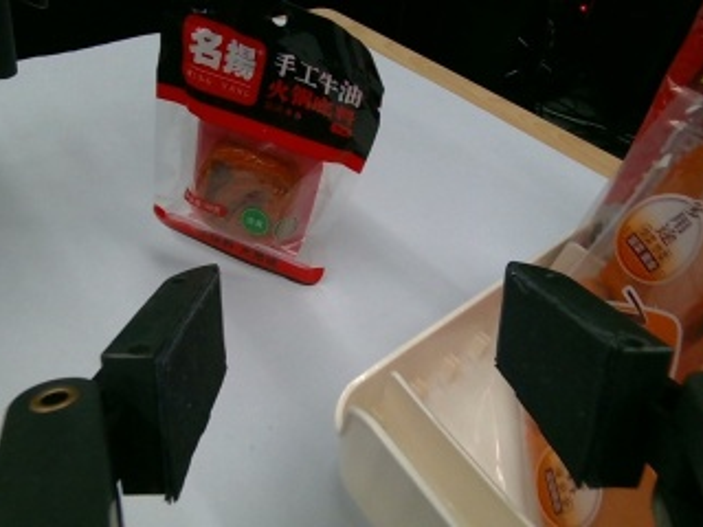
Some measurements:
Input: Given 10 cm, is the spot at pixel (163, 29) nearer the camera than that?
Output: no
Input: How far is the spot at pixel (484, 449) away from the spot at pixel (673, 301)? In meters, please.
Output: My estimate is 0.111 m.
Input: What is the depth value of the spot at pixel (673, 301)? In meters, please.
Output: 0.178 m, roughly.
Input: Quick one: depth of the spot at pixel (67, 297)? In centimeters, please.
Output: Estimated at 27.8 cm.
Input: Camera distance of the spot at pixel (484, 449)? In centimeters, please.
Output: The spot at pixel (484, 449) sits about 23.9 cm away.
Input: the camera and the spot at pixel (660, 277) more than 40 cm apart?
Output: no
